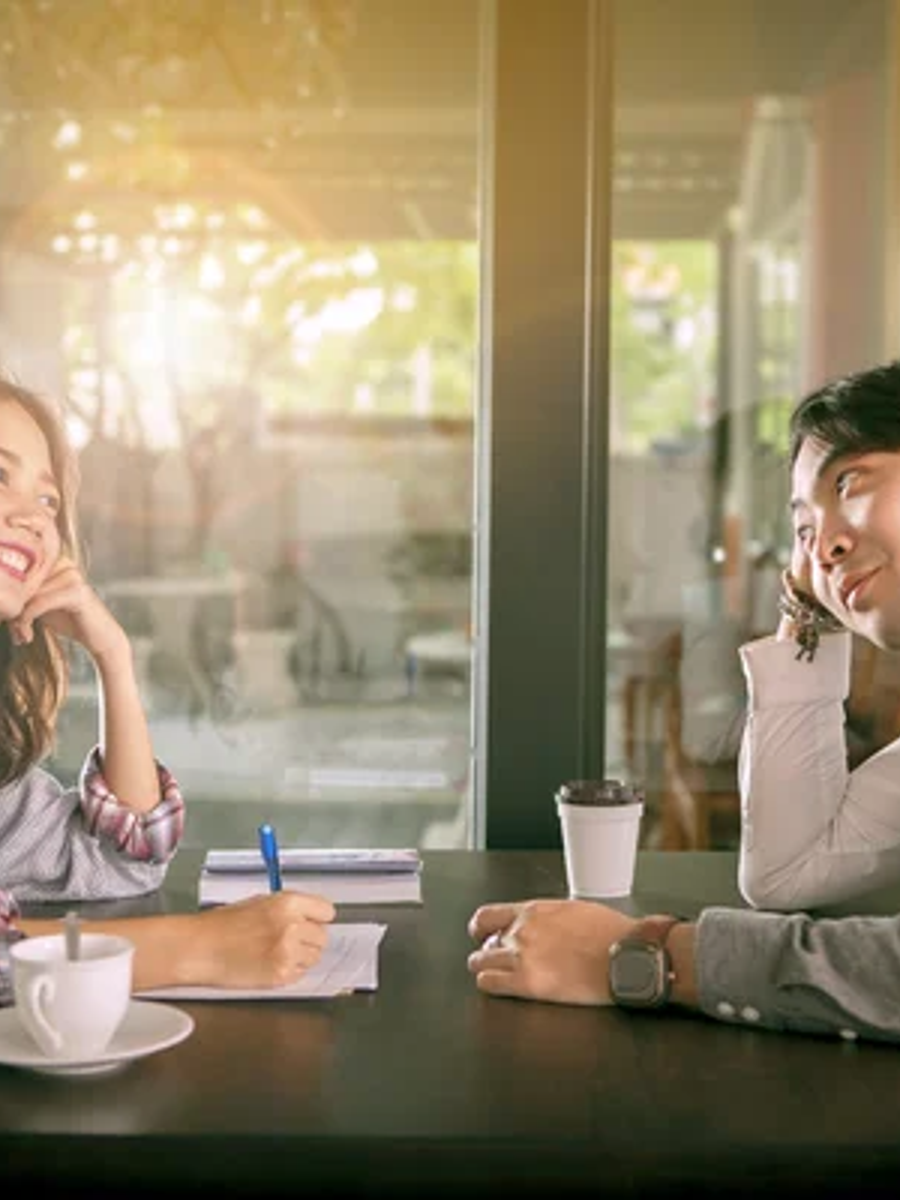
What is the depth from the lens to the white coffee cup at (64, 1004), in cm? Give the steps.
Edge pixels: (82, 933), (82, 1060)
True size across the line of sight ≈ 8.7 cm
Size in the image = 1060 - 933 = 127 px
Focal length ≈ 1830 px
Distance from the camera = focal length × true size / size in the image = 1830 × 8.7 / 127 = 125.4 cm
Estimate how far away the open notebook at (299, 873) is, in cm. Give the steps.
Edge pixels: (198, 878), (422, 878)
True size across the line of sight ≈ 23.5 cm
Size in the image = 422 - 198 = 224 px
Distance from the camera = focal length × true size / size in the image = 1830 × 23.5 / 224 = 192.0 cm
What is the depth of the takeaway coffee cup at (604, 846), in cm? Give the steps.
Edge pixels: (599, 780), (599, 900)
True size across the line of sight ≈ 12.6 cm
Size in the image = 900 - 780 = 120 px
Distance from the camera = focal length × true size / size in the image = 1830 × 12.6 / 120 = 192.2 cm
